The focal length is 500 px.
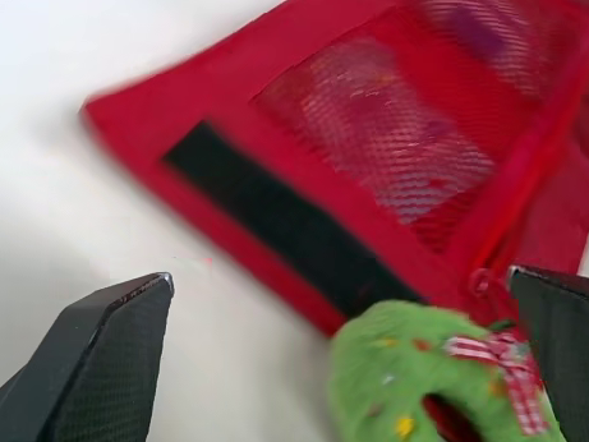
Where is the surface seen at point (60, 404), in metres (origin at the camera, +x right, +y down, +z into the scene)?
(-0.028, 0.022, 0.058)

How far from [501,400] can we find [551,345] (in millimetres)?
49

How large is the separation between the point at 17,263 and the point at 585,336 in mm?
127

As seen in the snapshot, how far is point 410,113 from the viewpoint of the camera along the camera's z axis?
0.211 m

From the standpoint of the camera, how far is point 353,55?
0.222 metres

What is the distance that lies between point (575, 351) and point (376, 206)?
3.99 inches

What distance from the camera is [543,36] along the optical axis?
0.934 feet

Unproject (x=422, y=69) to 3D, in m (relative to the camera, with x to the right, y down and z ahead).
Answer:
(0.060, -0.070, 0.235)

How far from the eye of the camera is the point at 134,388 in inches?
3.10

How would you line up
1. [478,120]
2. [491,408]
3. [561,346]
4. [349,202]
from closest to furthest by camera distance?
[561,346] → [491,408] → [349,202] → [478,120]

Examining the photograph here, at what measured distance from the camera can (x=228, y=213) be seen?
15.9cm

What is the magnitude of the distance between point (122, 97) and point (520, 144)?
0.167 metres

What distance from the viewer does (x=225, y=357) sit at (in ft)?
0.439

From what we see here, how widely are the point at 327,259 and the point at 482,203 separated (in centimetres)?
7.2

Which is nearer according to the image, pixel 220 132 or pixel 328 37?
pixel 220 132

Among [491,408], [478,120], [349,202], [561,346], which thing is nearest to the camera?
[561,346]

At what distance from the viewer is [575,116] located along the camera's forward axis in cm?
25.4

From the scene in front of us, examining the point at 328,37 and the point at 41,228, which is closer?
the point at 41,228

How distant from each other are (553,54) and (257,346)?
24.3 centimetres

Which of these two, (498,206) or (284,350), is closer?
(284,350)

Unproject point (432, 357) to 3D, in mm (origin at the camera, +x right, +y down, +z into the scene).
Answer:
(36, 35, 128)

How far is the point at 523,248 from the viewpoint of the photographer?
0.624 ft

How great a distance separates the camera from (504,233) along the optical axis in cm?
18.6
